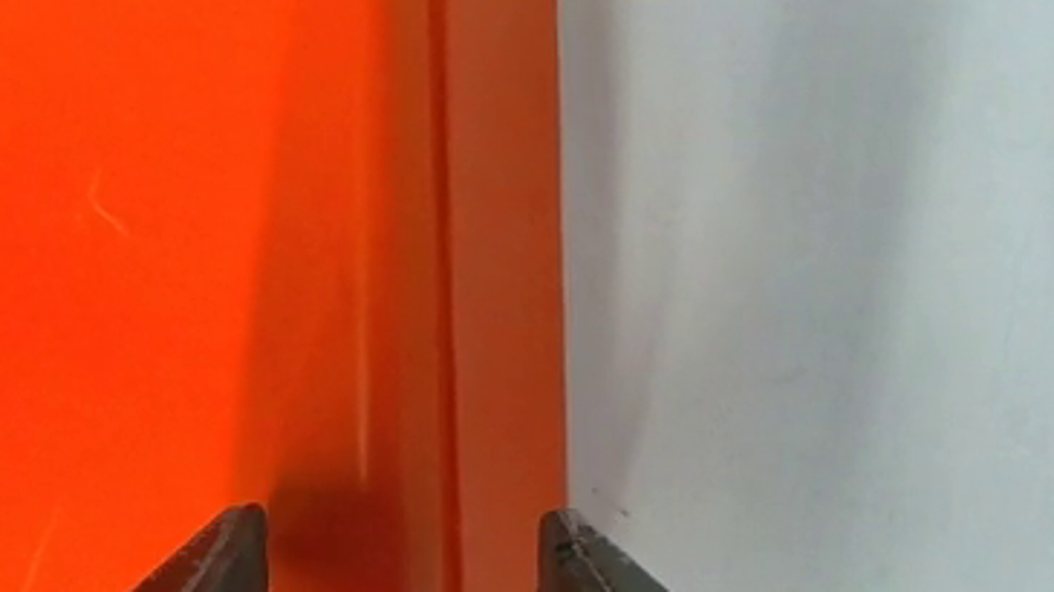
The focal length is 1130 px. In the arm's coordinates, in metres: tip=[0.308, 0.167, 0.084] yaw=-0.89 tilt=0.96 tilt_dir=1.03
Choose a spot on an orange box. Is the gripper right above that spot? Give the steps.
Orange box: pixel (64, 108)
Spot straight below the gripper: (399, 530)
Gap right in the image ≈ -0.051 m
Gap up in the image ≈ 0.061 m
Image right, in the arm's axes = (cos(yaw), sin(yaw)) = (cos(-0.89), sin(-0.89)) = (0.629, -0.777)
Image up, in the arm's axes = (-sin(yaw), cos(yaw)) = (0.777, 0.629)
Move = gap right × image right + gap up × image up = -0.051 × (0.629, -0.777) + 0.061 × (0.777, 0.629) = (0.015, 0.078) m
Target = tip + move = (0.308, 0.167) + (0.015, 0.078) = (0.323, 0.245) m
Distance to move = √(0.015² + 0.078²) = 0.079 m
Lined up (within 0.02 m)? 0.079 ≥ 0.02, so no
